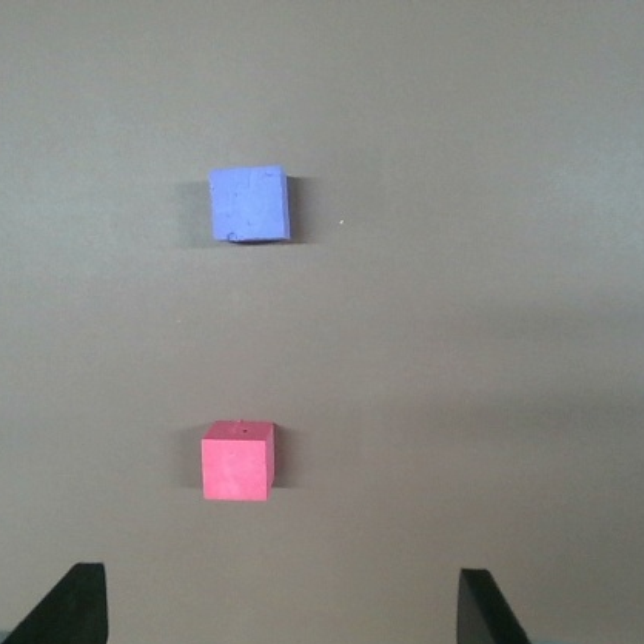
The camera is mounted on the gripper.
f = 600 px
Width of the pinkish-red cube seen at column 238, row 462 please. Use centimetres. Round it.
Approx. 7 centimetres.
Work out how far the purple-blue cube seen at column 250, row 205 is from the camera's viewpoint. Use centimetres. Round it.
Approx. 50 centimetres.
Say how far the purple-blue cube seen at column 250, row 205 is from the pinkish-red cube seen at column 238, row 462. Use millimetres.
Approx. 229 millimetres.
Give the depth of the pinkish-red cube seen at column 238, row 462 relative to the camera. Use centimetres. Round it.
Approx. 55 centimetres.
